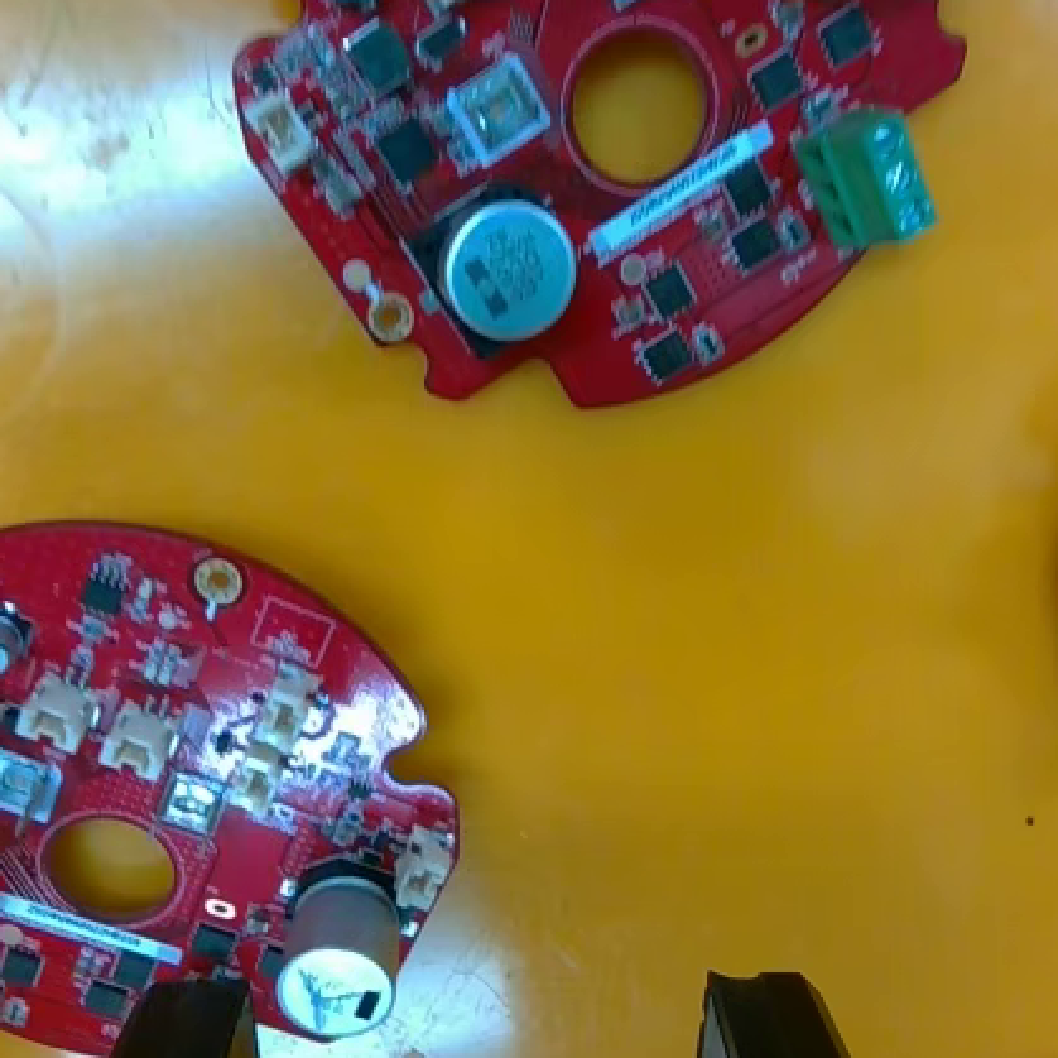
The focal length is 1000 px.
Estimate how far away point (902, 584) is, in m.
0.154
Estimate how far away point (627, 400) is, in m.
0.141
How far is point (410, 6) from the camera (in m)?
0.120
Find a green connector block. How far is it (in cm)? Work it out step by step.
Pixel: (864, 178)
Opposite edges: (842, 117), (891, 241)
Size in pixels = sqrt((891 - 842)^2 + (241 - 117)^2) = 133 px
Real size: about 1.7 cm
Depth = focal length * real size / size in pixels = 1000 * 1.7 / 133 = 12.8 cm
